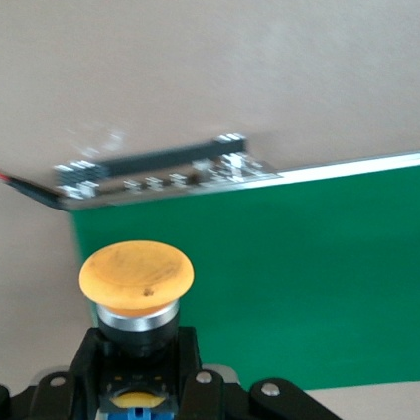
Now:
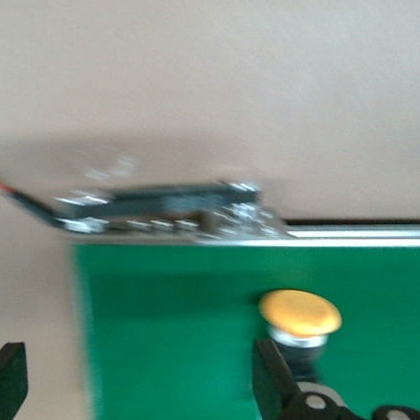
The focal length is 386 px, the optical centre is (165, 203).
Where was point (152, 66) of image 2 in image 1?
[128, 37]
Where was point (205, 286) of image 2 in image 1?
[202, 235]
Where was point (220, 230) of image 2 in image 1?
[211, 179]
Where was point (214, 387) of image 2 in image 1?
[227, 339]
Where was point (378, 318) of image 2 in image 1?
[379, 245]
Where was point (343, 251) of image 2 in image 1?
[332, 181]
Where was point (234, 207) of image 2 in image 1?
[223, 158]
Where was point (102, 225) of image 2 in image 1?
[95, 189]
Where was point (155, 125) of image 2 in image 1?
[138, 95]
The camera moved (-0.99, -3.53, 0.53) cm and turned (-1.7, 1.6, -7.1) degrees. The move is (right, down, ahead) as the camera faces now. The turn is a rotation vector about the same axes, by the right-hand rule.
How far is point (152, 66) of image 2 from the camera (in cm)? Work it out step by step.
In image 1: (128, 37)
Lens distortion: small
Corrected for the turn = (128, 37) rotated by (1.7, -1.6, 7.1) degrees = (138, 19)
Parallax in y = 19 - 66 = -47 px
Pixels from centre = 19 - 203 = -184 px
Depth = (focal length * move down - pixels from centre * move ahead) / parallax = (386 * (-3.53) - (-184) * 0.53) / (-47) = (-1362.58 - (-97.52)) / (-47) = -1265.06 / (-47) = 26.9 cm
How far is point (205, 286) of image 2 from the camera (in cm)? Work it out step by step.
In image 1: (202, 235)
Lens distortion: small
Corrected for the turn = (202, 235) rotated by (1.7, -1.6, 7.1) degrees = (188, 227)
Parallax in y = 227 - 286 = -59 px
Pixels from centre = 227 - 203 = 24 px
Depth = (focal length * move down - pixels from centre * move ahead) / parallax = (386 * (-3.53) - 24 * 0.53) / (-59) = (-1362.58 - 12.72) / (-59) = -1375.3 / (-59) = 23.3 cm
